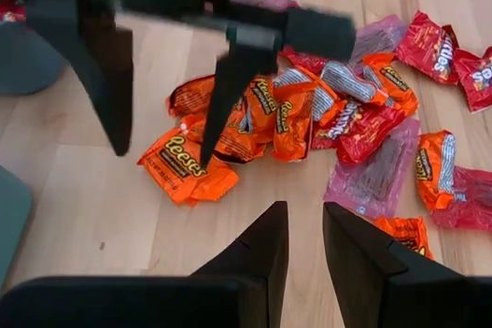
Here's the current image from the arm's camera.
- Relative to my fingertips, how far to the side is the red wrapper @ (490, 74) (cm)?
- That's 20.2 centimeters right.
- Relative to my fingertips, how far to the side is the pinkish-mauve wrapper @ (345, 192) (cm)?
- That's 4.4 centimeters right.
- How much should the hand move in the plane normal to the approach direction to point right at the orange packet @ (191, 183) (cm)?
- You'd move 8.3 centimeters left and 4.2 centimeters down.
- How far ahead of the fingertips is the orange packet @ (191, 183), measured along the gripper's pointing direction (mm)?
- 123 millimeters along the approach axis.
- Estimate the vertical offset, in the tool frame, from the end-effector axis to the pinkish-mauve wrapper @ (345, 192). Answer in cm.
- Move the gripper 5.9 centimeters down.
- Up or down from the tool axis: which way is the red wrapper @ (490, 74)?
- It's up in the gripper's frame.
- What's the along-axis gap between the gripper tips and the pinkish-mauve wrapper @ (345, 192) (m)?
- 0.142 meters ahead.
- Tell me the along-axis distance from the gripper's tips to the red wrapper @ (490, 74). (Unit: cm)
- 22.4 centimeters.
